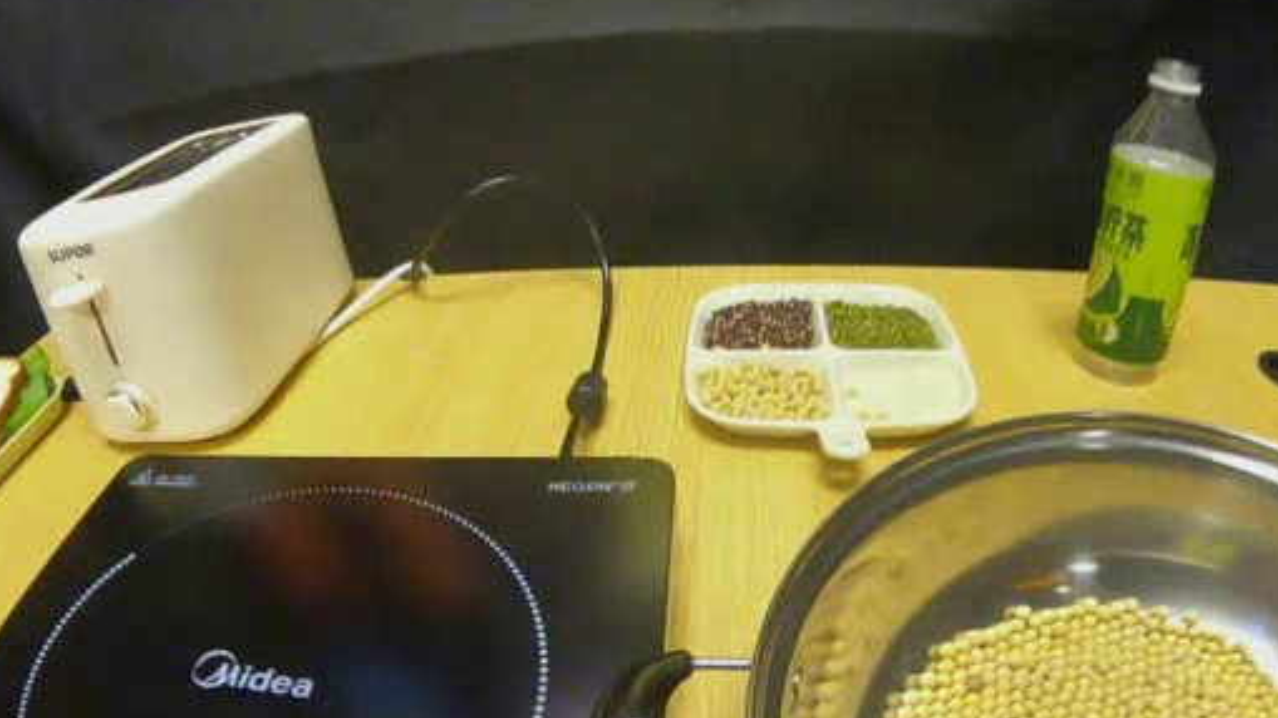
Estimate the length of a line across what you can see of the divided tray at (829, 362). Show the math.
True size ≈ 16.2 cm
Edges: (684, 372), (972, 372)
Apparent size = 972 - 684 = 288 px
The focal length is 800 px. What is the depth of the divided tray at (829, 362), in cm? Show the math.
Distance = focal length · true size / apparent size = 800 · 16.2 / 288 = 45.0 cm
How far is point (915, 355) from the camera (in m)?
0.445
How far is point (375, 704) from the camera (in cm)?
22.2
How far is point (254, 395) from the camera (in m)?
0.433
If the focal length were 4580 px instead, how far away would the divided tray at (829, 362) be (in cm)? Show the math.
Distance = focal length · true size / apparent size = 4580 · 16.2 / 288 = 257.6 cm
